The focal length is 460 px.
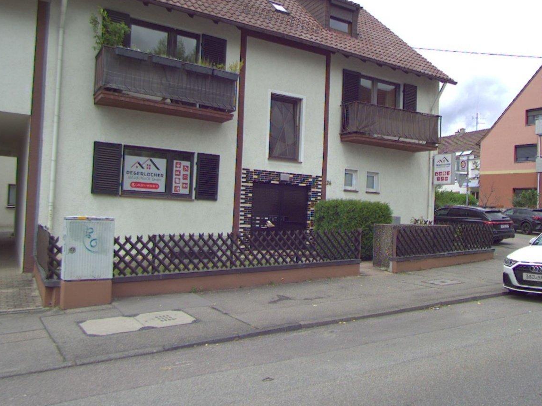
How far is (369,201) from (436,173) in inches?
199

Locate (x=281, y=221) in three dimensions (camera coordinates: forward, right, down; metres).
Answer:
(14.61, 0.32, 0.55)

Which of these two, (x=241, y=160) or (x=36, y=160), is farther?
(x=241, y=160)

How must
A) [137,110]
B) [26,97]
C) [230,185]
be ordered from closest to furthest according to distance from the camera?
[26,97], [137,110], [230,185]

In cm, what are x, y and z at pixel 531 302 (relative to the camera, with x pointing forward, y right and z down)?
(804, 447, 163)

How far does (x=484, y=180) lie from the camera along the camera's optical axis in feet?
134

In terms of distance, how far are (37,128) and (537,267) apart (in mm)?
10828

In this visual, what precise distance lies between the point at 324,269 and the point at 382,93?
9.33 m

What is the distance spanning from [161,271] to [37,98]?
4.90m

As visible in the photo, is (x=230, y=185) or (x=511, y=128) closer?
(x=230, y=185)

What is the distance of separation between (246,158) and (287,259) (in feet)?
10.6

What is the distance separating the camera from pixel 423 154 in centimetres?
1750

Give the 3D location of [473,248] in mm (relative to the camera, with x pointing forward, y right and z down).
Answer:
(13655, 5913, 1285)

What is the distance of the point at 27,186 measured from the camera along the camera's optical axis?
1077cm

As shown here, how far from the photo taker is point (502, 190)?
39.4 meters

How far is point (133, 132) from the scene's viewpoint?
1199 centimetres

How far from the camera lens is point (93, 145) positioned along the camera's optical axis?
37.4 ft

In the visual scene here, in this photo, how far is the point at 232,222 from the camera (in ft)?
44.2

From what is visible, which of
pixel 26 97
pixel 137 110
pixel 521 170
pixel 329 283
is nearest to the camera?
pixel 329 283

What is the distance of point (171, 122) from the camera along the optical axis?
12532 mm

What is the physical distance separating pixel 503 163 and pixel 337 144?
97.5 feet

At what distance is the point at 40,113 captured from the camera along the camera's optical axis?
1087 centimetres

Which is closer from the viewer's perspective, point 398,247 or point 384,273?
point 384,273
